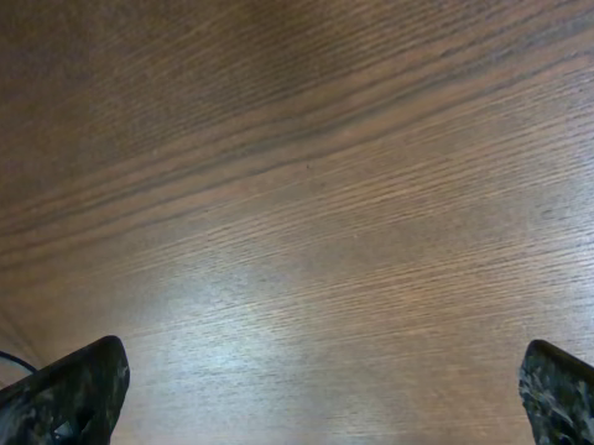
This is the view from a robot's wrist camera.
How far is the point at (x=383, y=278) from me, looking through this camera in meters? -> 0.199 m.
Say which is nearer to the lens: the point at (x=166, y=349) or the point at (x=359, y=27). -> The point at (x=359, y=27).
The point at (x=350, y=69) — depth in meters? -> 0.160 m.
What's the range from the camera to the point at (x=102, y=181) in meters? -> 0.224 m.
